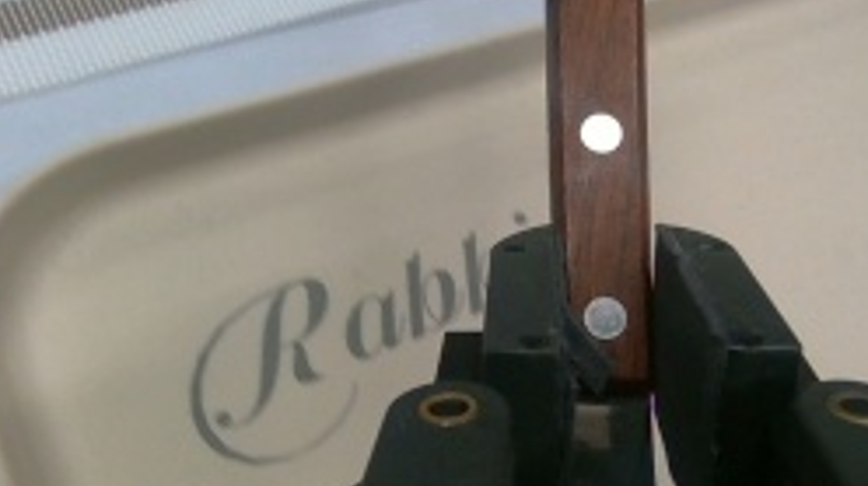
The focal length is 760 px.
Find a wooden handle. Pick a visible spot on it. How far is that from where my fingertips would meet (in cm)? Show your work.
Where the fingertips would meet: at (596, 297), depth ≈ 11.2 cm
Wooden handle: at (593, 201), depth ≈ 9.5 cm
Ahead = object depth − fingertip depth = 9.5 − 11.2 = -1.7 cm
Right of the fingertips ≈ -0.2 cm
Down from the fingertips ≈ -1.2 cm
Straight-line distance = √(ahead² + right² + down²) = √((-1.7)² + (-0.2)² + (-1.2)²) = 2.1 cm
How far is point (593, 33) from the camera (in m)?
0.099
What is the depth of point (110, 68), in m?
0.164
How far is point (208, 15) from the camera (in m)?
0.177
